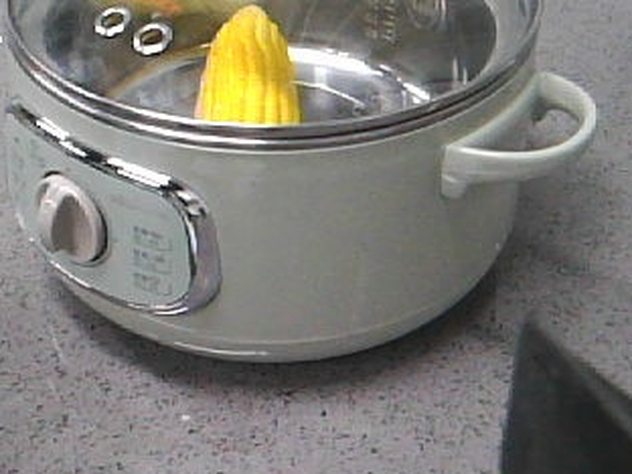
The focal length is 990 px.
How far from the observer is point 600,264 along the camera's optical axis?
0.519 m

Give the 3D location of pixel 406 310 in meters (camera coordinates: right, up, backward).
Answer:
(0.037, -0.031, -0.429)

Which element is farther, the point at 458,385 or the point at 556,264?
the point at 556,264

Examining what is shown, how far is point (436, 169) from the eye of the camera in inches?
15.22

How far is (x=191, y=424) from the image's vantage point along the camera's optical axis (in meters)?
0.431

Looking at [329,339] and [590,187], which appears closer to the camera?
[329,339]

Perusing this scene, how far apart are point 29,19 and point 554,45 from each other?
1.251ft

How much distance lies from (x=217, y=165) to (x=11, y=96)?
0.116 m

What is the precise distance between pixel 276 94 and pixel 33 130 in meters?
0.119

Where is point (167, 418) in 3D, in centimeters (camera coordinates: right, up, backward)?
(-6.4, -7.8, -43.3)

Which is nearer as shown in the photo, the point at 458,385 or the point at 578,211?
the point at 458,385

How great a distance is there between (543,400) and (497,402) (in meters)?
0.351

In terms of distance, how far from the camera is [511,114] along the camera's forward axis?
40.3cm

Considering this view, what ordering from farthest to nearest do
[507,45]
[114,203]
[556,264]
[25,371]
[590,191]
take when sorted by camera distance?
[590,191]
[556,264]
[25,371]
[507,45]
[114,203]

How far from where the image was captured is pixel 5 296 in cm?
48.2

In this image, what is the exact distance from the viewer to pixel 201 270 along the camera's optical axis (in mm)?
387

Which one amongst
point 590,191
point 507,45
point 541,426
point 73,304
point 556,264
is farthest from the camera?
point 590,191

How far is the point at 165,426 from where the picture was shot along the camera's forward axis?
430 mm

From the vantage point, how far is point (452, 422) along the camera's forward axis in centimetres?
44.0

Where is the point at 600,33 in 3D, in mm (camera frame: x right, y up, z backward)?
(192, 139, -693)

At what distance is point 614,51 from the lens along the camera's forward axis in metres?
0.675

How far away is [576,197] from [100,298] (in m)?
0.271

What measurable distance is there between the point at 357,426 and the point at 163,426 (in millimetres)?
83
